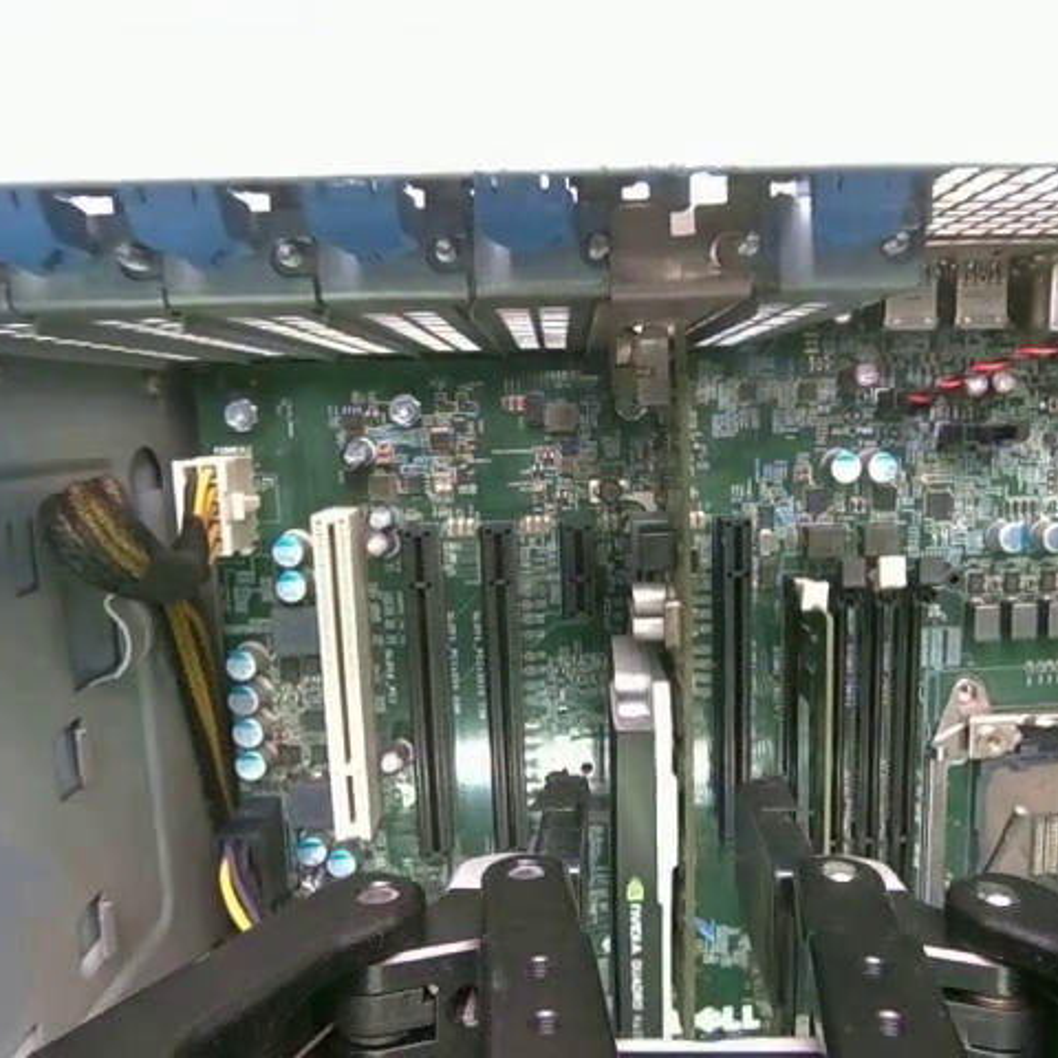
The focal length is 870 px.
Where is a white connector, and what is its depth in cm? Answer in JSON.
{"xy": [338, 527], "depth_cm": 21.5}
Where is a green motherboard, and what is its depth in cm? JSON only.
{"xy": [931, 600], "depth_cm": 22.7}
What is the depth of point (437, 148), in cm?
7.5
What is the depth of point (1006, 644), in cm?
24.2
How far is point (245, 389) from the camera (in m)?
0.22
